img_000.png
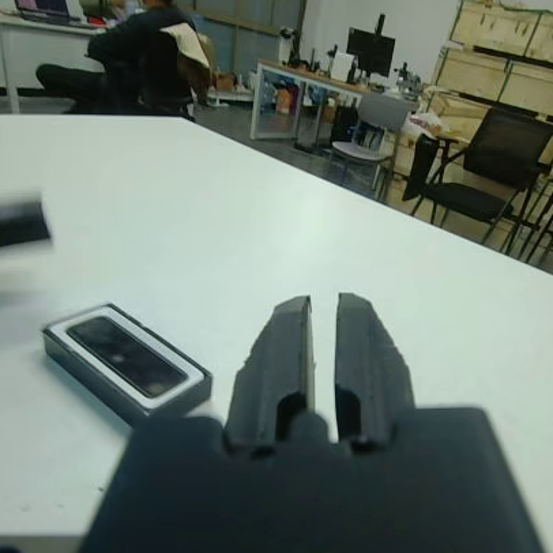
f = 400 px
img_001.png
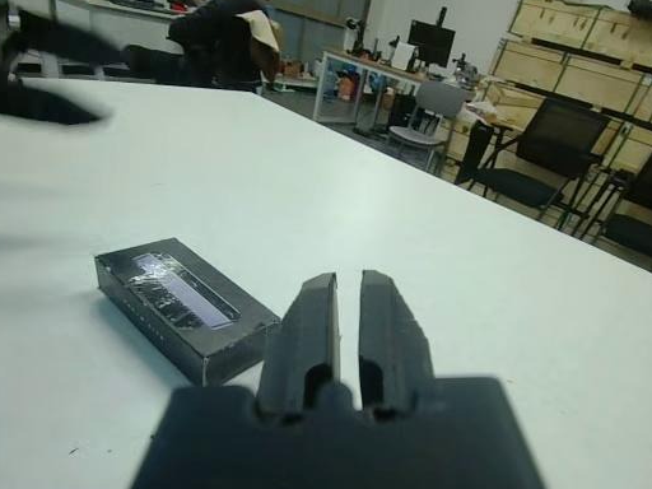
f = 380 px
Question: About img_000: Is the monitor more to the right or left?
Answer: right

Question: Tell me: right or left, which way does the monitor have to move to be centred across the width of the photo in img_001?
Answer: left

